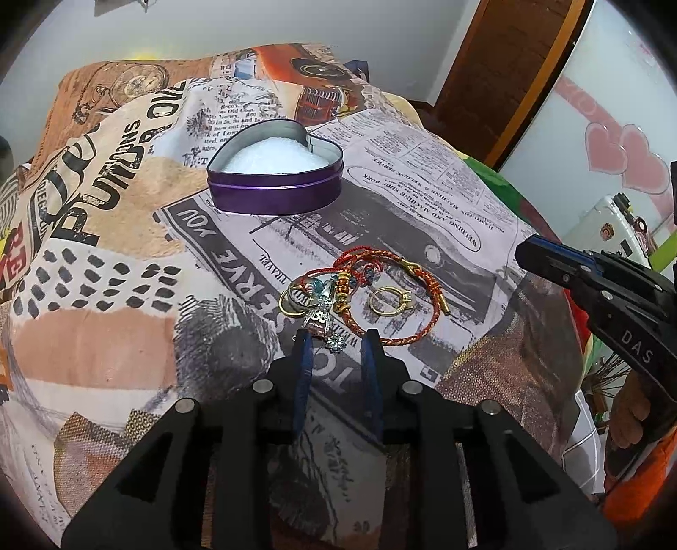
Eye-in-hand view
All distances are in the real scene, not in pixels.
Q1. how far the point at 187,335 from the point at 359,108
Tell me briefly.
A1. Close to 34.1 cm.

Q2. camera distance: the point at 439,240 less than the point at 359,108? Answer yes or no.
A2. yes

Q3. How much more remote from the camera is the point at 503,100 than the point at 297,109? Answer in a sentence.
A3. That's about 91.9 cm.

